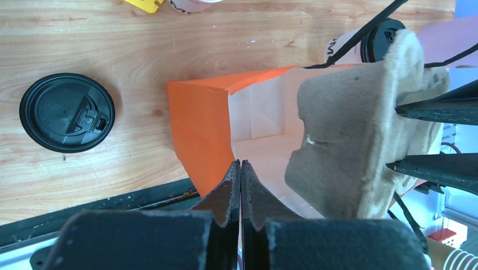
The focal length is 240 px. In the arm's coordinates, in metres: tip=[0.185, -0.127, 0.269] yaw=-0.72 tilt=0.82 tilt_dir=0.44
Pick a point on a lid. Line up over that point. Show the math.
Lid: pixel (67, 107)
Going straight down, the gripper lands at: (176, 123)
Offset right in the picture ~ -0.134 m
Offset up in the picture ~ 0.028 m
Picture right, in the arm's axes = (cos(yaw), sin(yaw)) = (cos(-0.72), sin(-0.72)) = (0.752, -0.659)
Picture up, in the arm's axes = (-sin(yaw), cos(yaw)) = (0.659, 0.752)
Move = offset right * picture right + offset up * picture up = -0.134 * (0.752, -0.659) + 0.028 * (0.659, 0.752) = (-0.082, 0.109) m
Goal = tip + move = (0.185, -0.127) + (-0.082, 0.109) = (0.103, -0.018) m
Distance to move = sqrt((-0.082)**2 + 0.109**2) = 0.136 m
Lined up before the move (within 0.02 m)? 0.136 >= 0.02, so no
